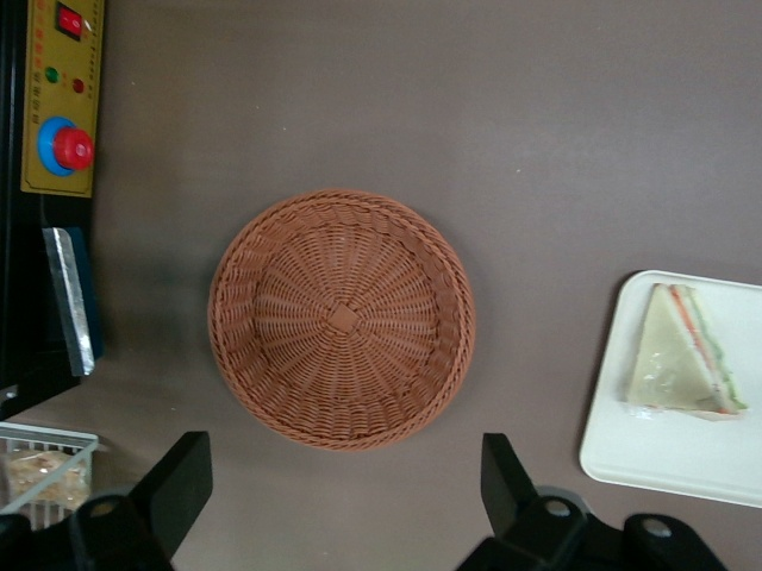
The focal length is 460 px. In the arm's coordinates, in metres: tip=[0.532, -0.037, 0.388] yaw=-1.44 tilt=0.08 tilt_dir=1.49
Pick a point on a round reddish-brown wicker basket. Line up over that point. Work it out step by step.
Round reddish-brown wicker basket: at (342, 332)
Where the gripper would land: (396, 288)
Gap right in the image ≈ -0.066 m
Gap up in the image ≈ -0.054 m
Image right, in the arm's axes = (cos(yaw), sin(yaw)) = (cos(-1.44), sin(-1.44)) = (0.130, -0.991)
Image up, in the arm's axes = (-sin(yaw), cos(yaw)) = (0.991, 0.130)
Move = gap right × image right + gap up × image up = -0.066 × (0.130, -0.991) + (-0.054) × (0.991, 0.130) = (-0.062, 0.058) m
Target = tip + move = (0.532, -0.037) + (-0.062, 0.058) = (0.470, 0.021) m
Distance to move = √((-0.062)² + 0.058²) = 0.085 m
Lined up before the move (within 0.02 m)? 0.085 ≥ 0.02, so no
